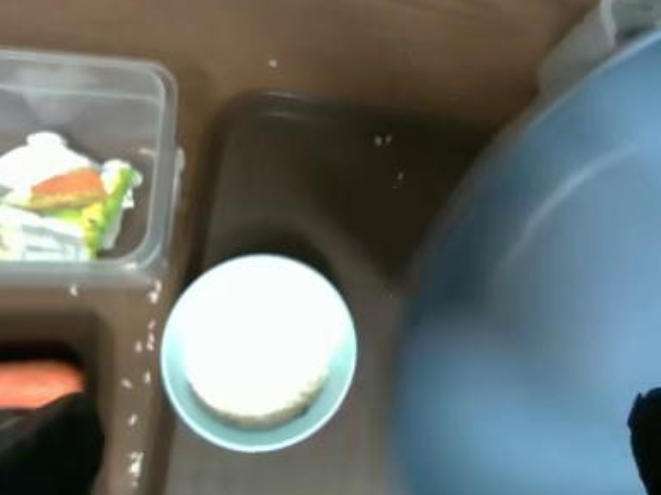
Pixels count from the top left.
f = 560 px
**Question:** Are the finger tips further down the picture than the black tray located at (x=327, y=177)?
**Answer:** yes

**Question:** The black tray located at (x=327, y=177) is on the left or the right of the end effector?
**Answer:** left

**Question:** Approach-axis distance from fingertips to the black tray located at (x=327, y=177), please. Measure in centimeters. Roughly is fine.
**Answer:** 34 cm

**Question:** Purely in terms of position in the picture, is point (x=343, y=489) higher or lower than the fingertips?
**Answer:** lower

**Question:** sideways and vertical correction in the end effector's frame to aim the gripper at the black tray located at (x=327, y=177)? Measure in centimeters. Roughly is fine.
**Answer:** left by 3 cm / down by 9 cm

